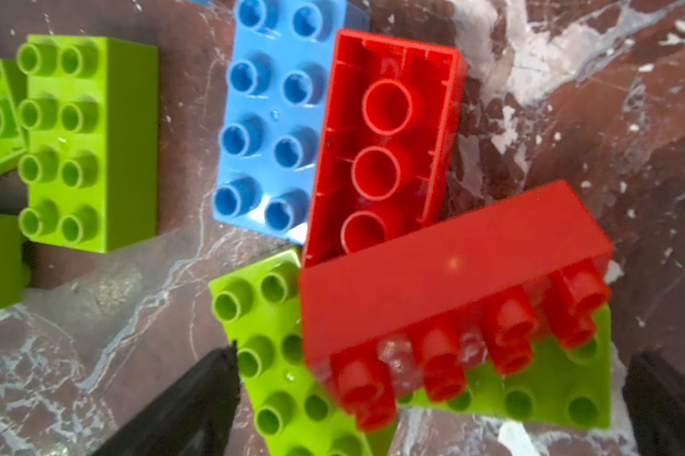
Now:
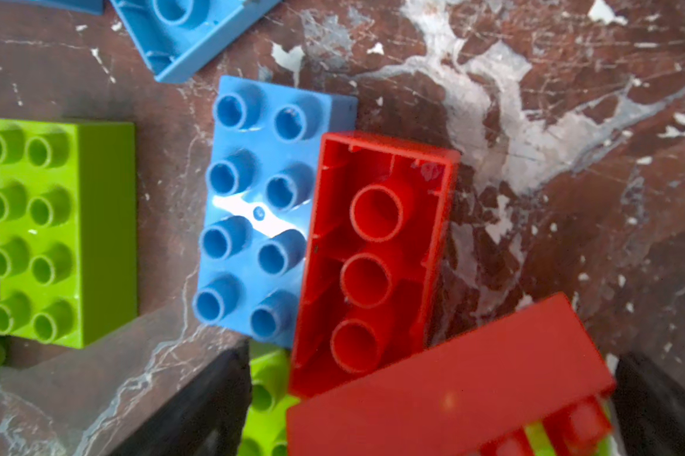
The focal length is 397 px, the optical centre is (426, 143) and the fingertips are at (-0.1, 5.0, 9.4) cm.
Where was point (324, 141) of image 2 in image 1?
[339, 37]
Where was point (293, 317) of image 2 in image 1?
[306, 211]
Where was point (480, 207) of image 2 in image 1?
[486, 118]
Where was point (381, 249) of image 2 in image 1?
[391, 142]
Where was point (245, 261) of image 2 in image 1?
[261, 160]
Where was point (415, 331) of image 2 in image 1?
[422, 219]
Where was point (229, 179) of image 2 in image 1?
[248, 79]
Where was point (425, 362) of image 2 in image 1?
[431, 233]
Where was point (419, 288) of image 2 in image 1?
[426, 178]
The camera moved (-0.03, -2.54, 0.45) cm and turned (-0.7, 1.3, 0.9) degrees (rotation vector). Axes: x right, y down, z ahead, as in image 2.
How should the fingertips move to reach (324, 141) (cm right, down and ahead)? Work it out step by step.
In image 1: (339, 37)
Lens distortion: small
Without the rotation = (339, 37) rotated by (0.7, -1.3, -0.9) degrees = (327, 33)
Shift in y = 33 - 141 = -108 px
Pixels from centre = 33 - 143 = -110 px
Depth = (focal length * move down - pixels from centre * move ahead) / shift = (397 * (-2.54) - (-110) * 0.45) / (-108) = (-1008.38 - (-49.5)) / (-108) = -958.88 / (-108) = 8.9 cm
Right of the camera = (x - centre x) * depth / focal length = (324 - 426) * 8.9 / 397 = -2.3 cm
Down from the camera = (y - centre y) * depth / focal length = (141 - 143) * 8.9 / 397 = 0.0 cm
From the fingertips = (right, down, depth) - fingertips = (-2.3, 0.0, 8.9) - (-0.1, 5.0, 9.4) = (-2.2, -5.0, -0.5) cm
Would closing now pinch that exact spot? no
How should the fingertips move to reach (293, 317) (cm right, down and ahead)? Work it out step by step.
In image 1: (306, 211)
Lens distortion: small
Without the rotation = (306, 211) rotated by (0.7, -1.3, -0.9) degrees = (297, 208)
Shift in y = 208 - 317 = -109 px
Pixels from centre = 208 - 143 = 65 px
Depth = (focal length * move down - pixels from centre * move ahead) / shift = (397 * (-2.54) - 65 * 0.45) / (-109) = (-1008.38 - 29.25) / (-109) = -1037.63 / (-109) = 9.5 cm
Right of the camera ~ -3.2 cm
Down from the camera ~ 3.9 cm
From the fingertips = (right, down, depth) - fingertips = (-3.2, 3.9, 9.5) - (-0.1, 5.0, 9.4) = (-3.1, -1.1, 0.1) cm
Would closing now pinch that exact spot? maybe
